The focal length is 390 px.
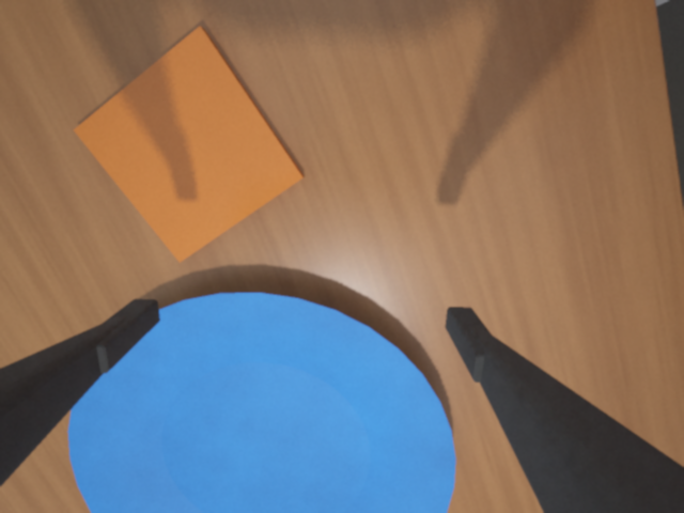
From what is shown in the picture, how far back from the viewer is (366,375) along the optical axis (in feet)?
0.713

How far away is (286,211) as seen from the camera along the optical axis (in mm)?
205

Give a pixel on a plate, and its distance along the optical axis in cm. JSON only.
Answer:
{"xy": [262, 417], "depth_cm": 23.6}

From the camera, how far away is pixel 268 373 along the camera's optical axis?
0.747 feet

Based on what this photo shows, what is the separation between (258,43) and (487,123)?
4.53 inches

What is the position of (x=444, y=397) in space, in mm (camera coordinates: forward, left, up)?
(233, -61, -83)

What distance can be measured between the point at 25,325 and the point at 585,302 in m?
0.318

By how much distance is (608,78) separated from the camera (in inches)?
7.15

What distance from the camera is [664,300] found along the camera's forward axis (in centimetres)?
21.1

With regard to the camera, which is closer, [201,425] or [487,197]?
[487,197]

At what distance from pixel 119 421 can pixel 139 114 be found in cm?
17.5

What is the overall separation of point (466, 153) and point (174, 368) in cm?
19.6

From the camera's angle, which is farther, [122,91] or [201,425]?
[201,425]

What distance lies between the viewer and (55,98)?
0.633 ft

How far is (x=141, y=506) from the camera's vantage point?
25.0 centimetres

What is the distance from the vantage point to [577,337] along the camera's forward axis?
219mm

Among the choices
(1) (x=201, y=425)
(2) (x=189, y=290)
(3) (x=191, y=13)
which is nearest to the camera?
(3) (x=191, y=13)

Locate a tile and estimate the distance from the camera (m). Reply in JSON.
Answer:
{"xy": [189, 146], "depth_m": 0.192}

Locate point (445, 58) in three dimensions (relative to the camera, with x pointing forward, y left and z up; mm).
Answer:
(182, -48, 92)
